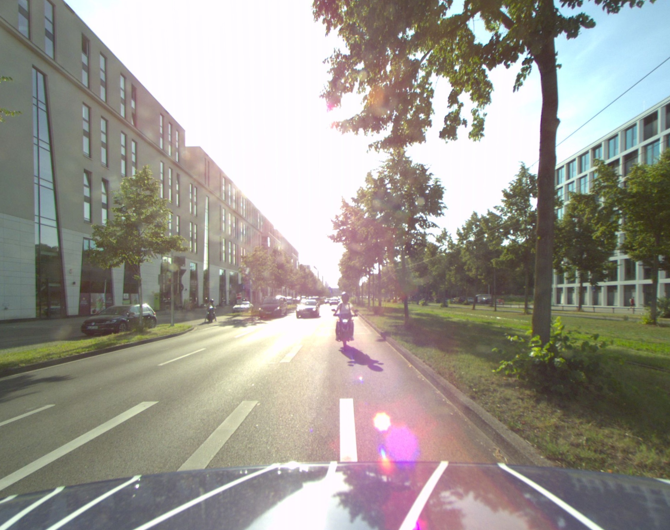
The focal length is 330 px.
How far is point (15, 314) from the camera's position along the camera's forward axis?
21.8 metres

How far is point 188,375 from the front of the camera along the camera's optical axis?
24.2 ft

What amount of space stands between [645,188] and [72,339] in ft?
89.1

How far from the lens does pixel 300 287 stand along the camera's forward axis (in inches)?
2567

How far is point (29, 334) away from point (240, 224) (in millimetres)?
57119

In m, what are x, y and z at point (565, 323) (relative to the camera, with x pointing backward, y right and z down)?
(-17.68, 12.64, 3.25)

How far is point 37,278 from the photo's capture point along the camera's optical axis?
78.3 feet

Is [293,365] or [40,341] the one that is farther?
[40,341]

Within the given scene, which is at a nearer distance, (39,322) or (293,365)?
(293,365)

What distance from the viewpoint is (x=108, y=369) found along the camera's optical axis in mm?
8285

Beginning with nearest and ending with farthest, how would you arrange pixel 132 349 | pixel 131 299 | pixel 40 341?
pixel 132 349 < pixel 40 341 < pixel 131 299

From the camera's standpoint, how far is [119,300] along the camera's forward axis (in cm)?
3214

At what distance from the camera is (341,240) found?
24556 millimetres

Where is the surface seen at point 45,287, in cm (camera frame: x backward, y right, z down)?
(-2450, -2169, 172)

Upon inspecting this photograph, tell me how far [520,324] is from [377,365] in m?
13.6

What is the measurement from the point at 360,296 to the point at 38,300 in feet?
133

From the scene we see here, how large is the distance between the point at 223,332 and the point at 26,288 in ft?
55.2

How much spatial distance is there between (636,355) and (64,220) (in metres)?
35.0

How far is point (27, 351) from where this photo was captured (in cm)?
1160

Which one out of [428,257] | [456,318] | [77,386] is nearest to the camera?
[77,386]

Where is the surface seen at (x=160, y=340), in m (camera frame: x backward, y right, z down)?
(-13.42, -7.27, 3.16)

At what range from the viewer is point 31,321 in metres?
22.9

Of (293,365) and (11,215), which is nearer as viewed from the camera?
(293,365)
